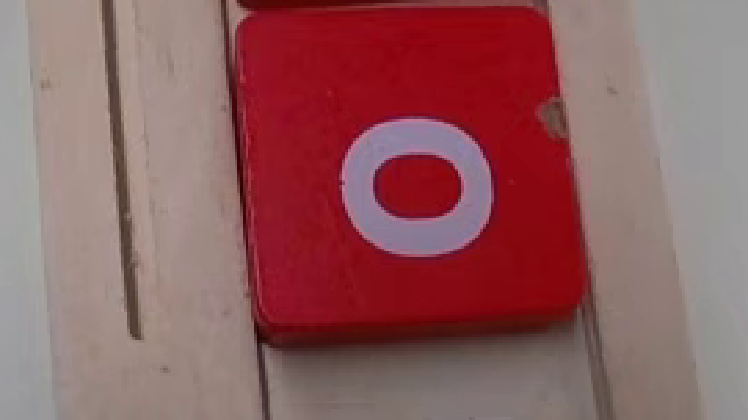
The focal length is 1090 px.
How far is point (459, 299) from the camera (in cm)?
9.8
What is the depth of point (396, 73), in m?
0.101
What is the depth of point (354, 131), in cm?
10.0
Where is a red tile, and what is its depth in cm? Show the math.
Pixel: (409, 194)
Edge pixels: (396, 8), (421, 333)
Apparent size = sqrt((421 - 396)**2 + (333 - 8)**2) = 326 px
True size ~ 3.1 cm
Depth = focal length * true size / apparent size = 1090 * 3.1 / 326 = 10.4 cm
